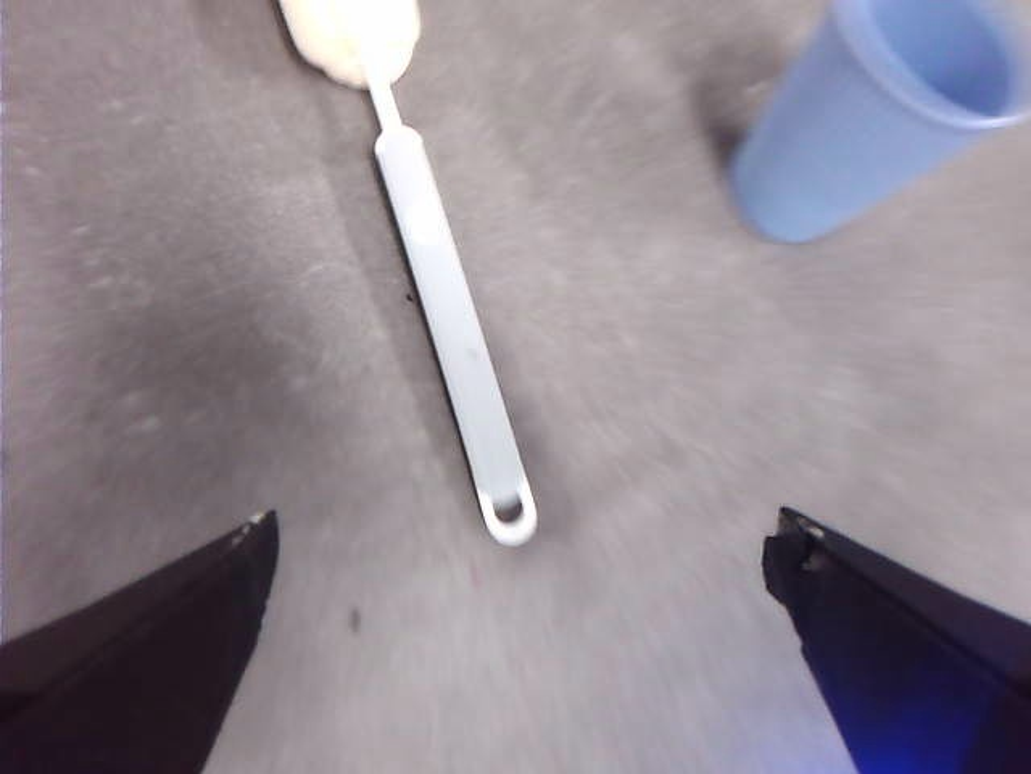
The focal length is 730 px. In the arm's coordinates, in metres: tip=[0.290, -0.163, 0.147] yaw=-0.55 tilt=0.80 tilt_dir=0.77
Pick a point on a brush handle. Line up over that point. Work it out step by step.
Brush handle: pixel (451, 307)
Spot straight below the gripper: (432, 618)
Error right in the picture: about -0.002 m
Error up in the picture: about 0.112 m
Picture right, in the arm's axes = (cos(yaw), sin(yaw)) = (cos(-0.55), sin(-0.55)) = (0.853, -0.523)
Picture up, in the arm's axes = (-sin(yaw), cos(yaw)) = (0.523, 0.853)
Move = error right * picture right + error up * picture up = -0.002 * (0.853, -0.523) + 0.112 * (0.523, 0.853) = (0.057, 0.097) m
Goal = tip + move = (0.290, -0.163) + (0.057, 0.097) = (0.347, -0.066) m
Distance to move = sqrt(0.057^2 + 0.097^2) = 0.113 m
Already lined up (within 0.02 m)? 0.113 >= 0.02, so no
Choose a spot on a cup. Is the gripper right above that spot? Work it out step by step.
Cup: pixel (880, 115)
Spot straight below the gripper: (432, 618)
Error right in the picture: about 0.144 m
Error up in the picture: about 0.170 m
Picture right, in the arm's axes = (cos(yaw), sin(yaw)) = (cos(-0.55), sin(-0.55)) = (0.853, -0.523)
Picture up, in the arm's axes = (-sin(yaw), cos(yaw)) = (0.523, 0.853)
Move = error right * picture right + error up * picture up = 0.144 * (0.853, -0.523) + 0.170 * (0.523, 0.853) = (0.212, 0.070) m
Goal = tip + move = (0.290, -0.163) + (0.212, 0.070) = (0.502, -0.093) m
Distance to move = sqrt(0.212^2 + 0.070^2) = 0.223 m
Lined up (within 0.02 m)? 0.223 >= 0.02, so no
